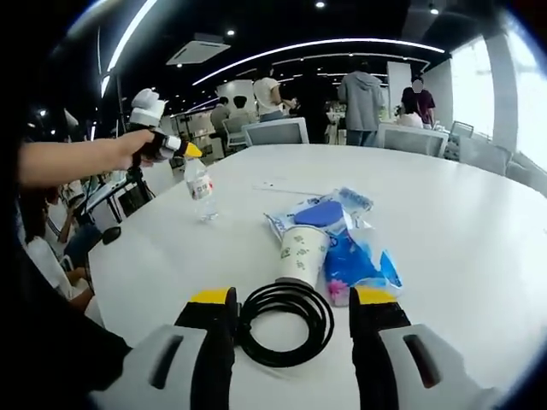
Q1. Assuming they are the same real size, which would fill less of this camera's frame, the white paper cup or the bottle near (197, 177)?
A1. the bottle

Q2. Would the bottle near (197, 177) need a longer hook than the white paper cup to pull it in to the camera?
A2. yes

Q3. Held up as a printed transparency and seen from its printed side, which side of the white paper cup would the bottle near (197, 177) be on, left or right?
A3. left

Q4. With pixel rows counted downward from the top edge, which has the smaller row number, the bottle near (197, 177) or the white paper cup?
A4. the bottle

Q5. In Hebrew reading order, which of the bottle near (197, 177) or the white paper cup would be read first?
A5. the white paper cup

